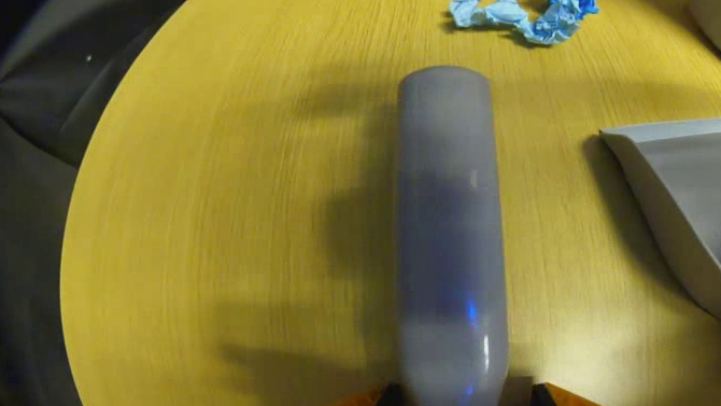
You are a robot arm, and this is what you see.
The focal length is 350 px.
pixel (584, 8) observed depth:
0.16 meters
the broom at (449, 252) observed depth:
0.11 meters
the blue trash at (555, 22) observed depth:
0.17 meters
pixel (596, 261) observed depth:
0.13 meters
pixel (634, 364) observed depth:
0.11 meters
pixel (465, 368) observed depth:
0.10 meters
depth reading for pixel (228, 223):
0.19 meters
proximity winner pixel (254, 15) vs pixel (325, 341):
Pixel (325, 341)
